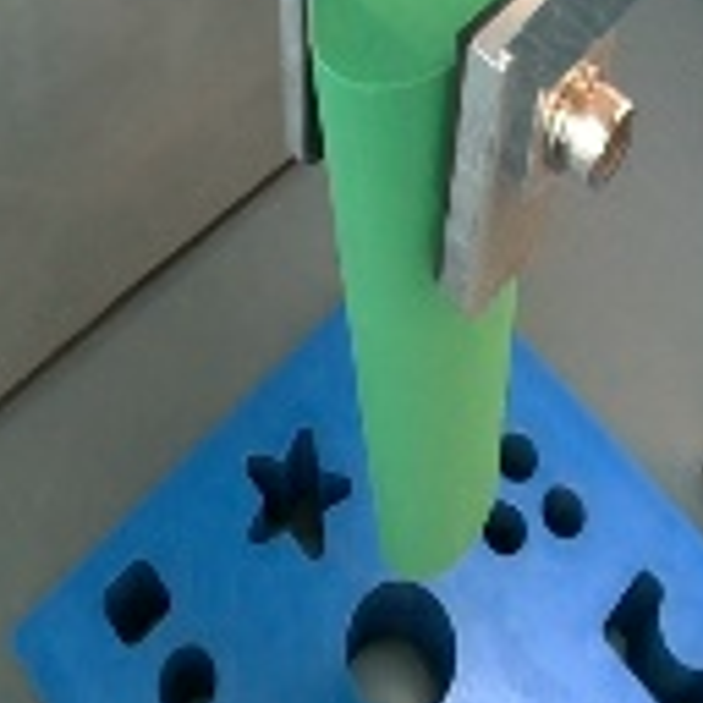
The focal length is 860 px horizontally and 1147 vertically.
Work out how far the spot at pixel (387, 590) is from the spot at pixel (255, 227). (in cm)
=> 19.6 cm
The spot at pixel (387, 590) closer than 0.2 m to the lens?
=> nope
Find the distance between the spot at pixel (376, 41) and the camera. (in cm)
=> 12.4 cm
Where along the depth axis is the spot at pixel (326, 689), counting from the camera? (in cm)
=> 33.2 cm
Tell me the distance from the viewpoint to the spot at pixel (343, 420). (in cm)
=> 38.1 cm
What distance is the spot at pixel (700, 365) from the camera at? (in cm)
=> 45.9 cm
